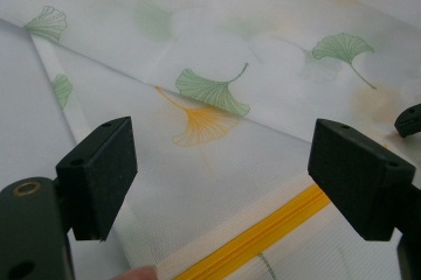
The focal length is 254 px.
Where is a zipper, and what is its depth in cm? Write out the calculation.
Pixel: (262, 232)
Edges: (245, 232), (260, 252)
Apparent size = √((260 - 245)² + (252 - 232)²) = 25 px
Physical size ≈ 1.2 cm
Distance from the camera = focal length × physical size / apparent size = 254 × 1.2 / 25 = 12.2 cm
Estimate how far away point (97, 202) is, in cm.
7.2
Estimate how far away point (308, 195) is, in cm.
13.8
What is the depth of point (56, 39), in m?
0.185
